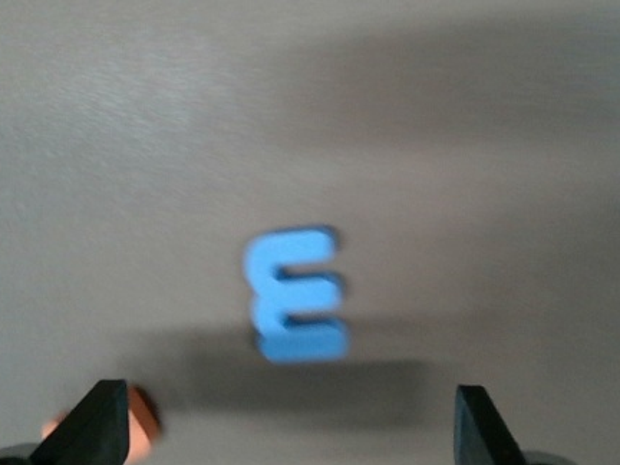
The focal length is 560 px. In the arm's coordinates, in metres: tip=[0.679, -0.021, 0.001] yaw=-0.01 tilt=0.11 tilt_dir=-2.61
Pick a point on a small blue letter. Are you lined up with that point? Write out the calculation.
Small blue letter: pixel (289, 339)
Spot straight below the gripper: (297, 395)
Gap right in the picture ≈ 0.000 m
Gap up in the picture ≈ 0.022 m
Picture right, in the arm's axes = (cos(yaw), sin(yaw)) = (cos(-0.01), sin(-0.01)) = (1.000, -0.010)
Picture up, in the arm's axes = (-sin(yaw), cos(yaw)) = (0.010, 1.000)
Move = gap right × picture right + gap up × picture up = 0.000 × (1.000, -0.010) + 0.022 × (0.010, 1.000) = (0.000, 0.022) m
New position = tip + move = (0.679, -0.021) + (0.000, 0.022) = (0.679, 0.001) m
Length of the move = √(0.000² + 0.022²) = 0.022 m
Lined up (within 0.02 m)? 0.022 ≥ 0.02, so no
